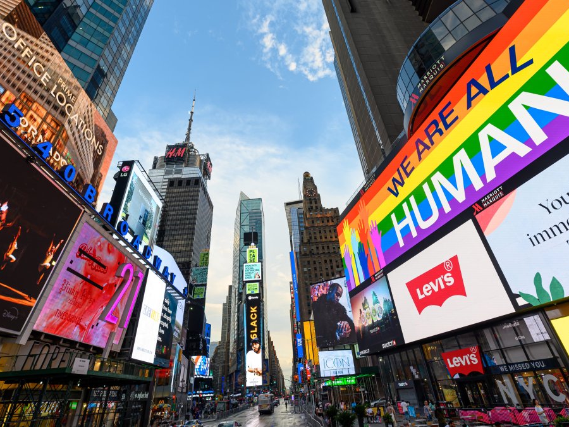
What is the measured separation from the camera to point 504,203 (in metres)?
17.8

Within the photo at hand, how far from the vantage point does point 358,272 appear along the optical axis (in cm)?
3718

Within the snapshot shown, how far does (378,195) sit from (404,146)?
6.37 m

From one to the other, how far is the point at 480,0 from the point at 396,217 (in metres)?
21.5

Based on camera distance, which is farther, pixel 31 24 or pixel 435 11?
pixel 435 11

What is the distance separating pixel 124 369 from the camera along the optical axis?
2116cm

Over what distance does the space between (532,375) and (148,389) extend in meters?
30.0

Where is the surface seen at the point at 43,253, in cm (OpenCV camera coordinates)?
(-1686, 285, 1987)

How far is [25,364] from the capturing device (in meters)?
19.7

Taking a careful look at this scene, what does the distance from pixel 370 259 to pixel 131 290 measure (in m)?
27.9

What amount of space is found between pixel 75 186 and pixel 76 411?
18529mm

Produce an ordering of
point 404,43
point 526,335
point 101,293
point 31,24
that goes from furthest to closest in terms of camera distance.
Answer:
point 404,43 → point 101,293 → point 31,24 → point 526,335

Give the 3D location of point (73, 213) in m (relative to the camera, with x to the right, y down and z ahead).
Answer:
(-16.83, 0.01, 22.64)

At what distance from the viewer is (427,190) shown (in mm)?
24564

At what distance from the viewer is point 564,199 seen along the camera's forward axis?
47.0 ft

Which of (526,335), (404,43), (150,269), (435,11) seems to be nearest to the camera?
(526,335)

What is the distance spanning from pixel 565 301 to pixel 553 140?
28.5ft

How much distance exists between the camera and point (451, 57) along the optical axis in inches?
914

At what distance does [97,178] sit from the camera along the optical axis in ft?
94.8

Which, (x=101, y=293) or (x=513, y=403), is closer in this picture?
(x=513, y=403)

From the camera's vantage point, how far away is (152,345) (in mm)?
36899

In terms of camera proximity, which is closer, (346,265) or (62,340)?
(62,340)

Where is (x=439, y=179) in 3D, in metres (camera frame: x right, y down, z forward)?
(12.73, -2.73, 23.03)
